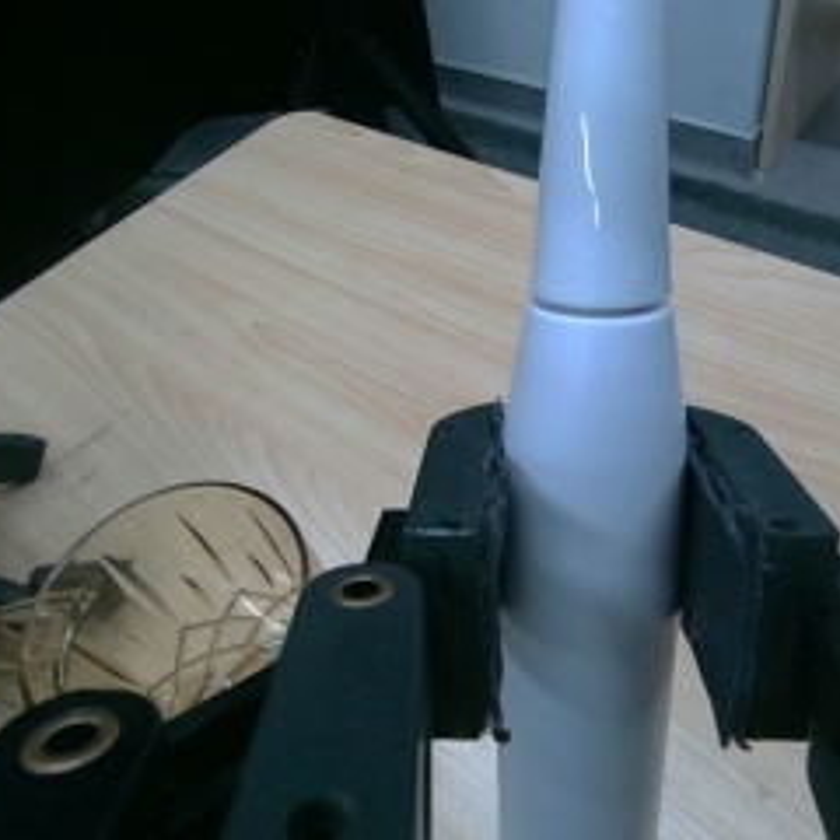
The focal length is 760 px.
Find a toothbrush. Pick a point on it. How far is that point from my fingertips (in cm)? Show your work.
Where the fingertips would meet: at (584, 463), depth: about 11.2 cm
Toothbrush: at (596, 351), depth: about 8.2 cm
Forward = object depth - fingertip depth = 8.2 - 11.2 = -3.0 cm
Right of the fingertips: about -0.1 cm
Down from the fingertips: about -1.4 cm
Distance = sqrt(forward^2 + right^2 + down^2) = sqrt((-3.0)^2 + (-0.1)^2 + (-1.4)^2) = 3.3 cm
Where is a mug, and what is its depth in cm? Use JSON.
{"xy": [159, 582], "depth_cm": 23.9}
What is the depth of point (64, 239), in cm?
139.8
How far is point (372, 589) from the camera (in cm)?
7.1
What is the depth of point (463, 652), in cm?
7.6
